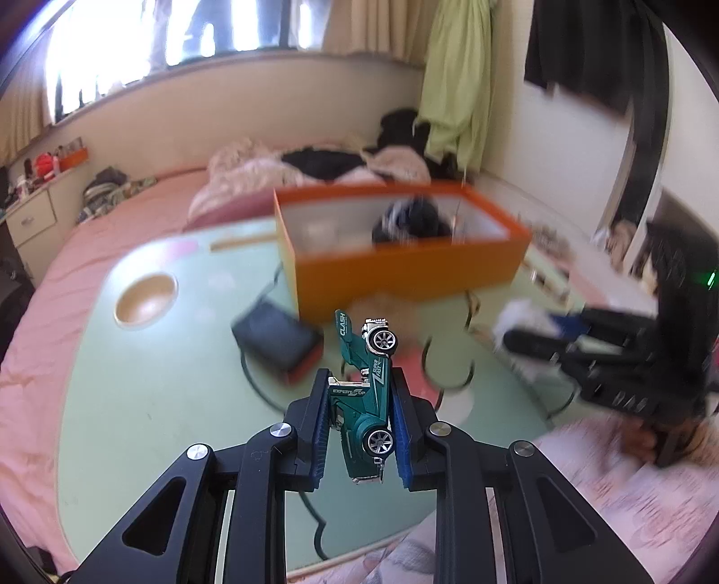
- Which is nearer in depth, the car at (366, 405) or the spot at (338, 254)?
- I'd say the car at (366, 405).
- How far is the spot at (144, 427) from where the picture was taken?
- About 13.3 cm from the camera.
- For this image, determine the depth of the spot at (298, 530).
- Depth: 10.9 cm.
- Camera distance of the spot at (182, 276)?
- Around 24.1 cm.
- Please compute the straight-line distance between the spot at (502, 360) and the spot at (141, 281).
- About 36.1 cm, straight-line.
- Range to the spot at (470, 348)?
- 21.2 cm, roughly.
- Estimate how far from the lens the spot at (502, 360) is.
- Maybe 20.5 cm.
